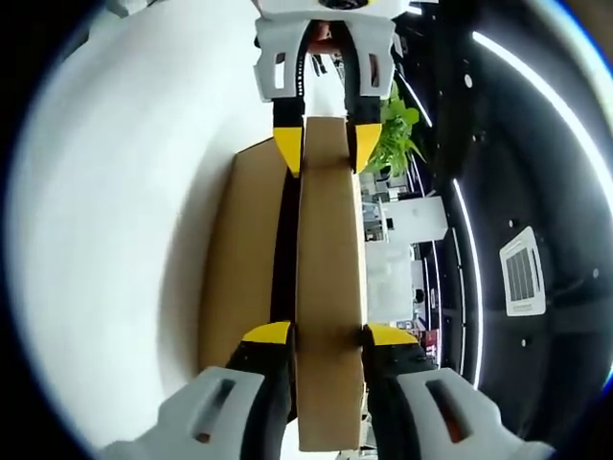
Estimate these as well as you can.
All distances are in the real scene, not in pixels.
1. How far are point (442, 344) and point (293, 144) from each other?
About 631 cm.
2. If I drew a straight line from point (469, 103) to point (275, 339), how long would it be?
It's about 397 cm.
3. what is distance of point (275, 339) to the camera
Depth: 9 cm.
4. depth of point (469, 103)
Roughly 216 cm from the viewpoint.
